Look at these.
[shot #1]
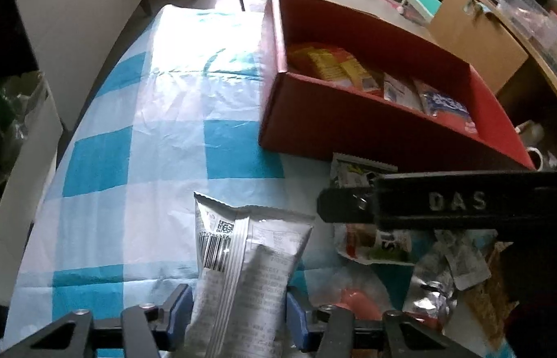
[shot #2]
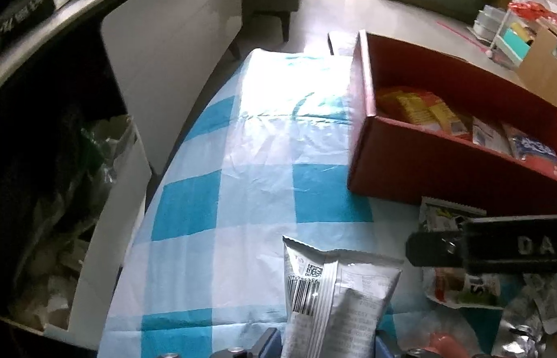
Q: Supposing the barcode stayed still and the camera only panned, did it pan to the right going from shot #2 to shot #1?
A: yes
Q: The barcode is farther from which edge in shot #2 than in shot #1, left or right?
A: left
